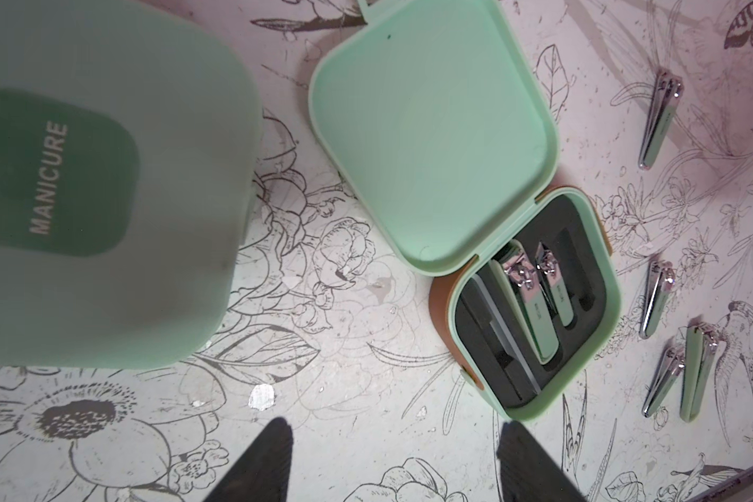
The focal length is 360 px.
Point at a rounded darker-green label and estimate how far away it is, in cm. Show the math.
Position in the image: (45, 161)
Opposite edges: (27, 248), (55, 100)
Size in pixels = sqrt((55 - 27)^2 + (248 - 100)^2) = 151 px
Real size ≈ 4.0 cm
Distance = focal length * real size / size in pixels = 360 * 4.0 / 151 = 9.5 cm
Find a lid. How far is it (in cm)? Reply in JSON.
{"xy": [431, 119], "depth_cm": 17.5}
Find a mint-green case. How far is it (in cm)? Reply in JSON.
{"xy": [84, 119], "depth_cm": 10.2}
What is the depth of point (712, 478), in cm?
36.0
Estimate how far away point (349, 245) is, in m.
0.169
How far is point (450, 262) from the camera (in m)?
0.186
